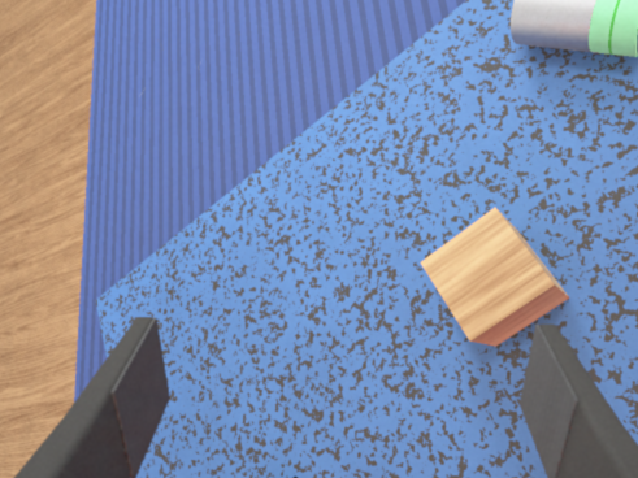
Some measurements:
The depth of the cube seen at [493, 279] is 0.23 m.
The depth of the battery seen at [585, 14] is 0.24 m.
The depth of pixel [48, 72] is 1.87 m.
The depth of pixel [252, 69] is 0.41 m.
The depth of pixel [17, 283] is 1.66 m.
